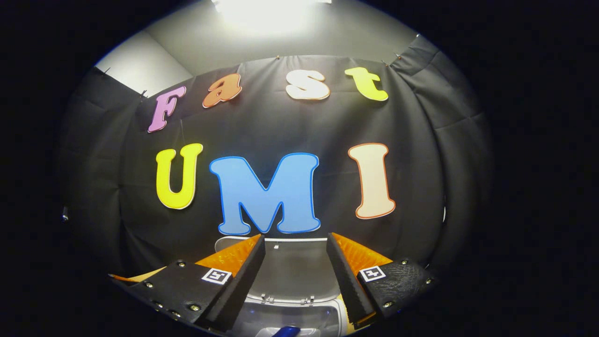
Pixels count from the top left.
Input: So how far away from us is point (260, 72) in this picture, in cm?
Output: About 53.9 cm.
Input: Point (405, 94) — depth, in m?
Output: Approximately 0.493 m.
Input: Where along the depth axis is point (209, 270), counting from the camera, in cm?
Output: About 6.0 cm.
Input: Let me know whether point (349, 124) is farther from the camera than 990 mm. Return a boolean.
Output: False
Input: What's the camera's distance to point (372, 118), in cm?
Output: That's 49.1 cm.
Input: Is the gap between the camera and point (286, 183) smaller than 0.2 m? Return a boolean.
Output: False
